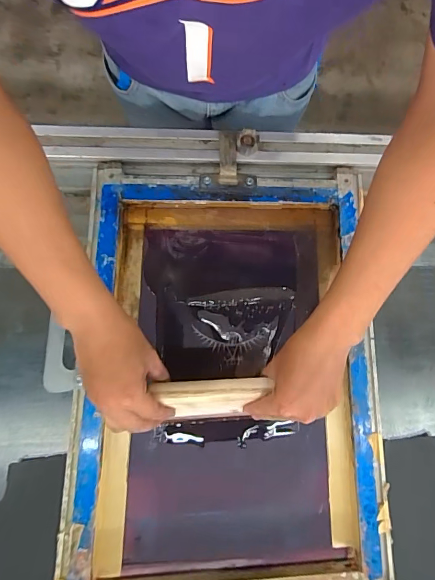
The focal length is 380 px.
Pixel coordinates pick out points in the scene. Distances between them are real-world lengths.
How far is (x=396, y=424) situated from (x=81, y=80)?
1.452 metres

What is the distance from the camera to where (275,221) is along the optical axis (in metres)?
0.577

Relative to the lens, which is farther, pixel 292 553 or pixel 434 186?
pixel 292 553

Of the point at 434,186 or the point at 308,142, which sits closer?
the point at 434,186

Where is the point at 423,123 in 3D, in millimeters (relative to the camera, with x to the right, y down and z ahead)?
(170, -138, 284)

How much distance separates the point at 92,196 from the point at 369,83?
4.221ft

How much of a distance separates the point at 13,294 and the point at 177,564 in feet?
1.302

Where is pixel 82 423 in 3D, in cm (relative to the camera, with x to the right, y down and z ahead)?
(-16.1, 15.8, 51.7)

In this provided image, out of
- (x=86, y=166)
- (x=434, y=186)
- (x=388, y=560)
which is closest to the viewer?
(x=434, y=186)

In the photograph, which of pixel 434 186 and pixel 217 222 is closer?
pixel 434 186

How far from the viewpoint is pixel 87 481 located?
0.512m

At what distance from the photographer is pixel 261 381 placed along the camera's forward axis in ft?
1.432

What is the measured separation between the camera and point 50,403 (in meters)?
0.542

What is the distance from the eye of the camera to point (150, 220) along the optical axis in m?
0.573

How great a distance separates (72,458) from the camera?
0.513 meters

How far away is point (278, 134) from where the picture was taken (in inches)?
22.59

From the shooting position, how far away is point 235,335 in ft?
1.812

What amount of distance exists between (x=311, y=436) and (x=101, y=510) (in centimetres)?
27.5

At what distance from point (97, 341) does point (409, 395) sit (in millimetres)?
433

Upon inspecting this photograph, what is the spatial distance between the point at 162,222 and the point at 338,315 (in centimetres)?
31.0

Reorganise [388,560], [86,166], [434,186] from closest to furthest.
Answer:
[434,186]
[388,560]
[86,166]

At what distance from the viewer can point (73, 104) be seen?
135.8cm

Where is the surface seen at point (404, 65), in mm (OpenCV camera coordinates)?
(741, -896, 1348)
